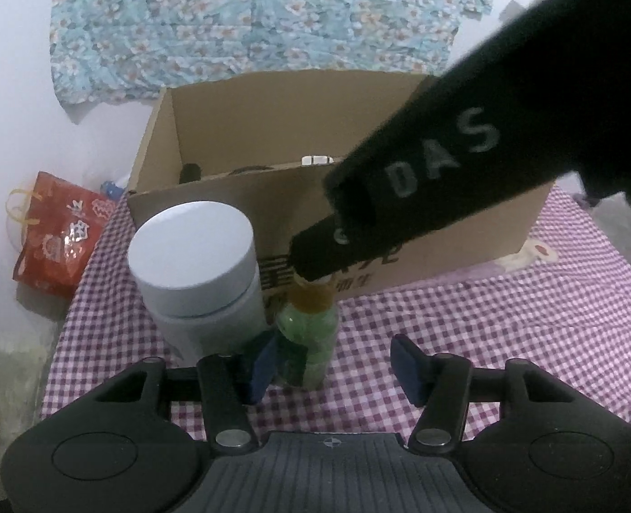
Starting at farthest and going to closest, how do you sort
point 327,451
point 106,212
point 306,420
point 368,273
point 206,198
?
point 106,212 → point 368,273 → point 306,420 → point 206,198 → point 327,451

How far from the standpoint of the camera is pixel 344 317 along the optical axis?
223 mm

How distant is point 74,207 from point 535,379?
867 millimetres

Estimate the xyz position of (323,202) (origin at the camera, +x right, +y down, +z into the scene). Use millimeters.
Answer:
(4, -27, 171)

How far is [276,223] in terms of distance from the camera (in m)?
0.170

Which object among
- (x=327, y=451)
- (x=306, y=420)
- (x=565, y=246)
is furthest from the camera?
(x=565, y=246)

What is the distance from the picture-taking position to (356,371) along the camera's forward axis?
0.195 m

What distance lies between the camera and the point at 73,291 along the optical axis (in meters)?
0.580

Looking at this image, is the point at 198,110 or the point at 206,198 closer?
the point at 206,198

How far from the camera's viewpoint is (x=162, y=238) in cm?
12.7

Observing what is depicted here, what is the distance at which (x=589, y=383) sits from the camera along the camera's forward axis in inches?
7.07

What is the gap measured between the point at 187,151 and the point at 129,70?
2.414 ft

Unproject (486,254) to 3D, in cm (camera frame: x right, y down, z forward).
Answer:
(14.4, -0.2, 26.3)

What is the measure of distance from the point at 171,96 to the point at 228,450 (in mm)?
322

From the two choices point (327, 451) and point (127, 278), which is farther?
point (127, 278)

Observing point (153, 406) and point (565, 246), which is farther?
point (565, 246)

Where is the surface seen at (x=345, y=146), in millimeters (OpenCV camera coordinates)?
(34, -129, 383)

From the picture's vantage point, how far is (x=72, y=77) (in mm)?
700

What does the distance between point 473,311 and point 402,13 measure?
3.049 feet

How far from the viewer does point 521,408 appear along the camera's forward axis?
64 mm

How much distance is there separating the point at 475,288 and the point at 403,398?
0.388 ft

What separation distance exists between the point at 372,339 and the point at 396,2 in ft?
3.167

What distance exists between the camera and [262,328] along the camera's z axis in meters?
0.152
